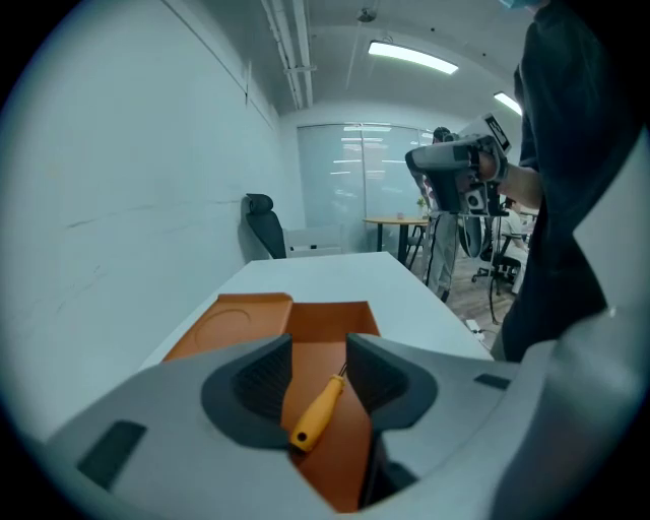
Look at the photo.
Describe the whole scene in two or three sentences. A gripper with dark jaws is positioned over an open orange-brown box holding a yellow-handled tool, on a white table beside a pale wall. On the right, a person in dark clothing holds a bulky grey and black device. Behind them is an office-like room with a black chair, a round wooden-topped table, frosted glass panels and bright ceiling lights.
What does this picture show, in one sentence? It shows a wide-angle gripper view of a yellow-handled tool in an open orange-brown box on a white table, with a person standing to the right in an office-like room.
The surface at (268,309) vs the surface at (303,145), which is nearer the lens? surface at (268,309)
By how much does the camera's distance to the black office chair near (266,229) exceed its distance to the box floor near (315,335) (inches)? 36.4
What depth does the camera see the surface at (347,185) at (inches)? 96.2
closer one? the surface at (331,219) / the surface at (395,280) surface at (395,280)
